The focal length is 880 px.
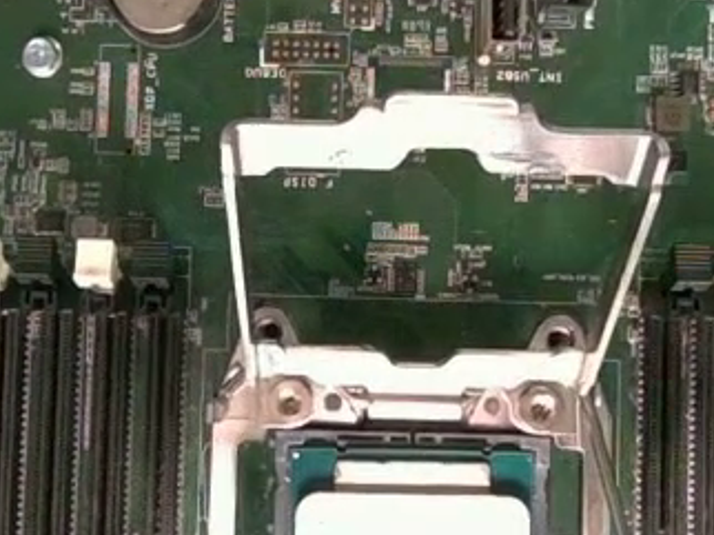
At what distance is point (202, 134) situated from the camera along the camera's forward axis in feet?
0.56

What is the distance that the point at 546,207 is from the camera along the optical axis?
0.17m

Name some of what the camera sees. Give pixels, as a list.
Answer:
- metal hold-down plate (444, 143)

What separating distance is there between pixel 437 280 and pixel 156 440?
61mm

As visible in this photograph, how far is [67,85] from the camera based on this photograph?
0.558 ft

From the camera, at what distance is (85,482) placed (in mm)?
168

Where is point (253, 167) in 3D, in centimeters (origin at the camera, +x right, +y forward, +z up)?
(-1.4, 12.2, 1.4)

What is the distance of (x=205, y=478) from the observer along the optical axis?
169mm

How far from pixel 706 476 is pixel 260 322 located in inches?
3.49

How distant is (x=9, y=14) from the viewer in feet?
0.56

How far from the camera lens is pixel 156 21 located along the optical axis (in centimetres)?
16.5

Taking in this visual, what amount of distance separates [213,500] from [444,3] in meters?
0.11

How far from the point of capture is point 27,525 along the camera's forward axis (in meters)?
0.17

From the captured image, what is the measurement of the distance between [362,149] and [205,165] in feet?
0.20

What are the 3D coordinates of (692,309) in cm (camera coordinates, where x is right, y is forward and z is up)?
(6.2, 16.2, -0.8)
